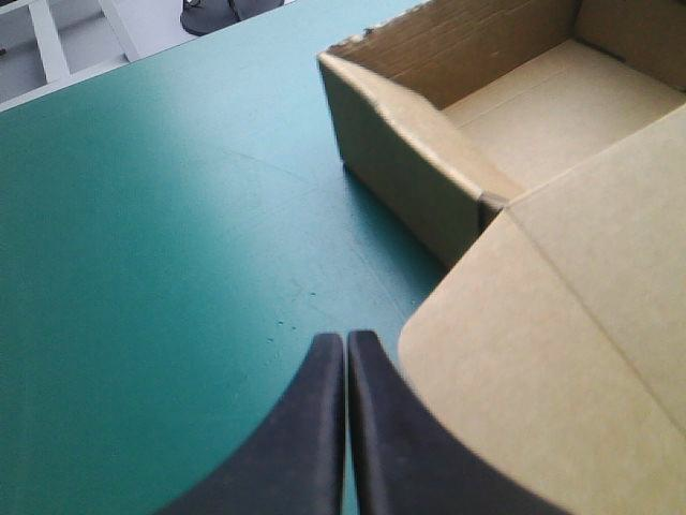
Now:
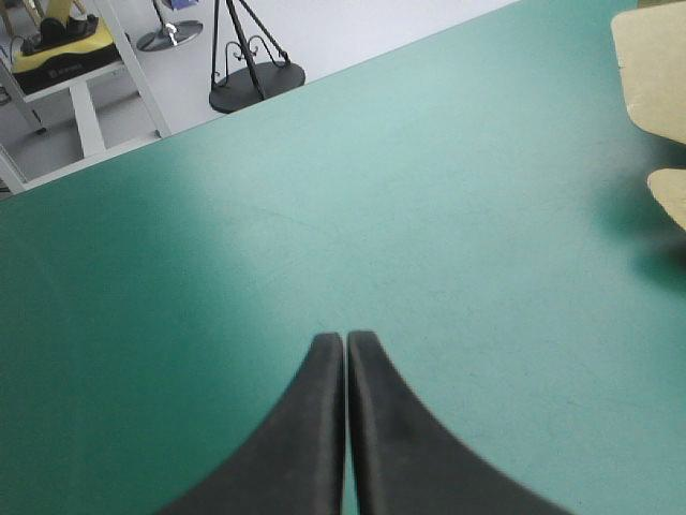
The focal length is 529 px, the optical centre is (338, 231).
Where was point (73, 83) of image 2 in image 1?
[32, 0]
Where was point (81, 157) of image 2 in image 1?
[45, 82]
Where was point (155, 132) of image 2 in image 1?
[123, 56]
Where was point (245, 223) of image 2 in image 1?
[216, 167]
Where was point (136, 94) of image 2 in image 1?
[101, 14]
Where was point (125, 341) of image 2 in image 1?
[85, 298]
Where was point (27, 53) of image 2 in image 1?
out of view
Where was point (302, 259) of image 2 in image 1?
[278, 209]
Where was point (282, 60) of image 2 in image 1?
out of view
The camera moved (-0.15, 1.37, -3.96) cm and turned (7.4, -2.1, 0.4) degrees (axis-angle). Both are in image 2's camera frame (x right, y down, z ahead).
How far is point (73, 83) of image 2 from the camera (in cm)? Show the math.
Same point in image 1: (32, 0)
Lens distortion: small
Without the rotation = (32, 0) rotated by (-7.4, 2.1, -0.4) degrees = (69, 83)
Disparity in x = 69 - 73 = -4 px, too small to triangulate
Depth ≈ 321.0 cm
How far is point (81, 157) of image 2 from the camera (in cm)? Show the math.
Same point in image 1: (45, 82)
Lens distortion: small
Without the rotation = (45, 82) rotated by (-7.4, 2.1, -0.4) degrees = (76, 158)
Disparity in x = 76 - 81 = -5 px, too small to triangulate
Depth ≈ 276.6 cm
